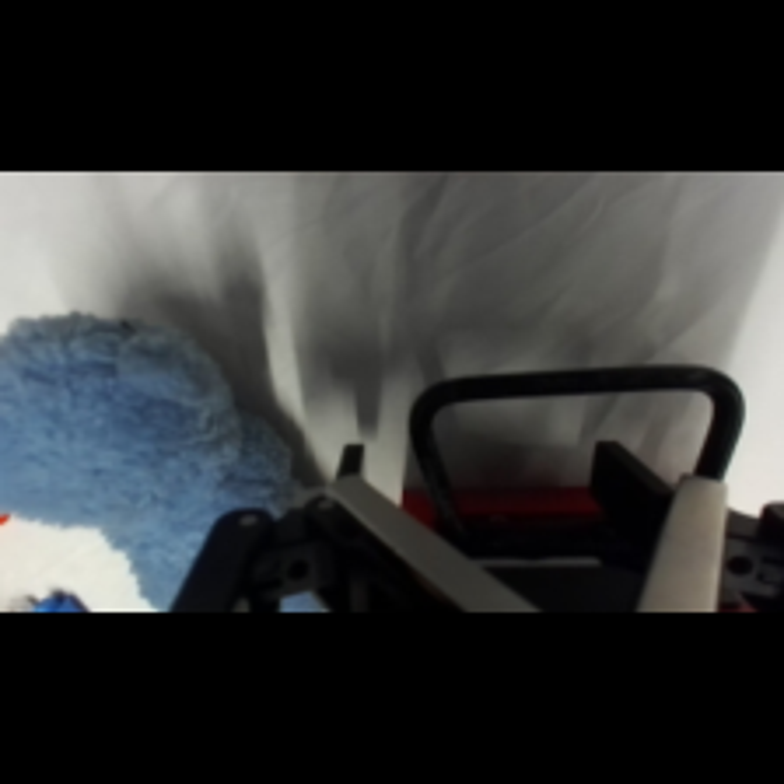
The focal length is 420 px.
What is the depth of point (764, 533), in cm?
10.1
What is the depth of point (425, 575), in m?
0.078
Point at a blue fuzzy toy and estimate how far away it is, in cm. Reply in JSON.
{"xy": [127, 432], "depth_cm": 10.6}
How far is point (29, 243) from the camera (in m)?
0.147
